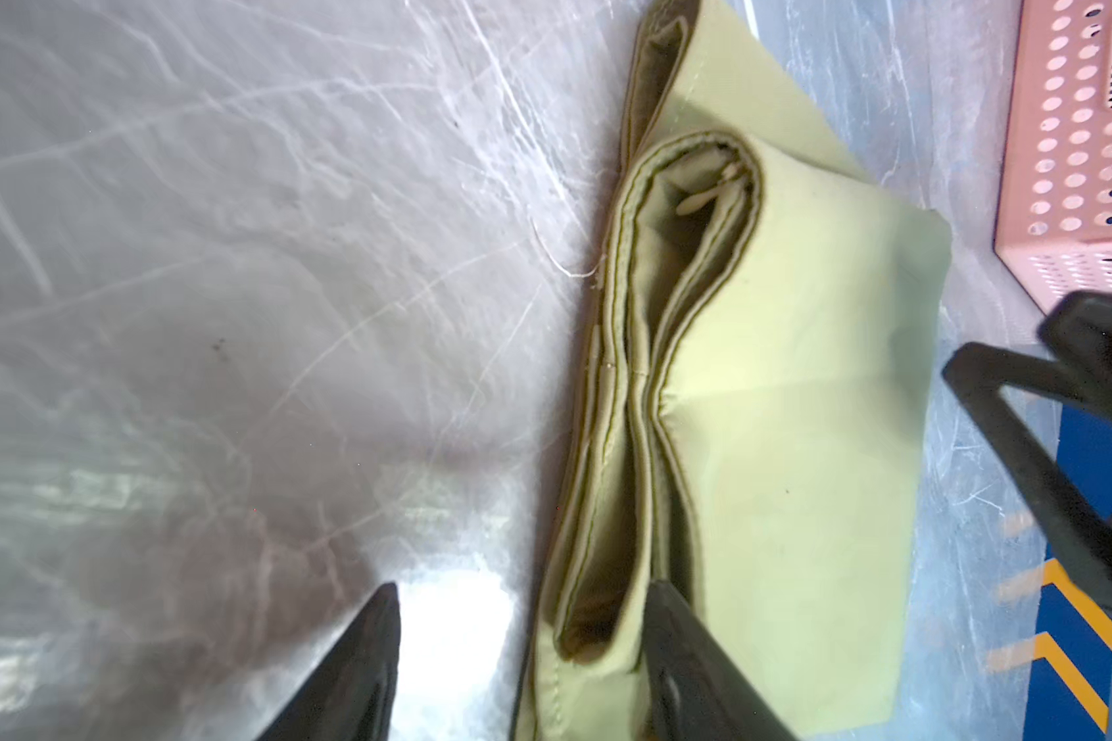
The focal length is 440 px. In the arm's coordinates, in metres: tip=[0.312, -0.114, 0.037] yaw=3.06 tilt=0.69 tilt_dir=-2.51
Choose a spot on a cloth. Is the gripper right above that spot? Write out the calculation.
Cloth: at (741, 482)
Spot straight below the gripper: (470, 560)
Error right in the picture: about 0.090 m
Error up in the picture: about 0.009 m
Picture right, in the arm's axes = (cos(yaw), sin(yaw)) = (cos(3.06), sin(3.06)) = (-0.997, 0.082)
Picture up, in the arm's axes = (-sin(yaw), cos(yaw)) = (-0.082, -0.997)
Move = error right * picture right + error up * picture up = 0.090 * (-0.997, 0.082) + 0.009 * (-0.082, -0.997) = (-0.090, -0.002) m
Goal = tip + move = (0.312, -0.114) + (-0.090, -0.002) = (0.222, -0.116) m
Length of the move = sqrt((-0.090)^2 + (-0.002)^2) = 0.090 m
Lined up (within 0.02 m)? 0.090 >= 0.02, so no
